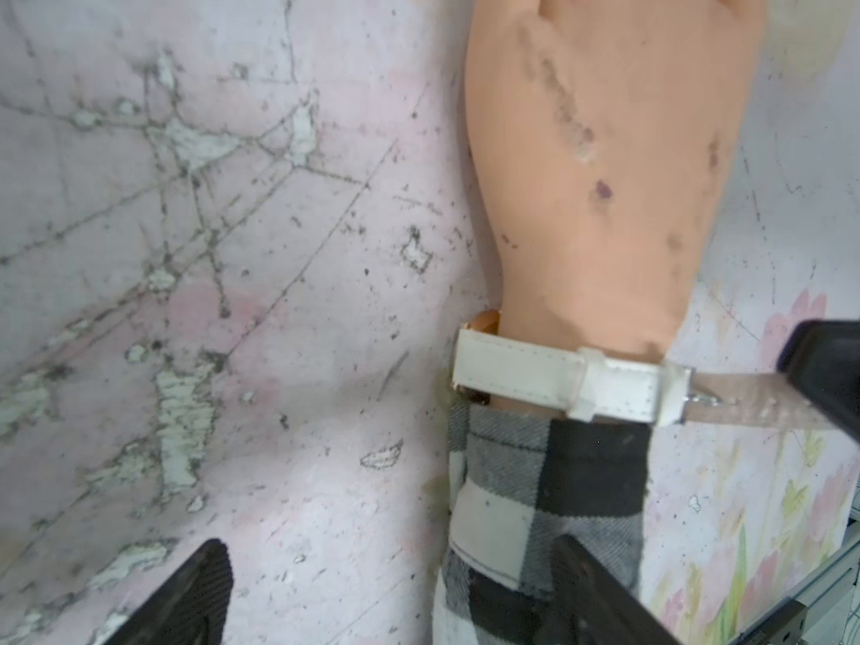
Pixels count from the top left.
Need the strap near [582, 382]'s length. It's about 62 millimetres long.
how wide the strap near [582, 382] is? It measures about 15 millimetres.
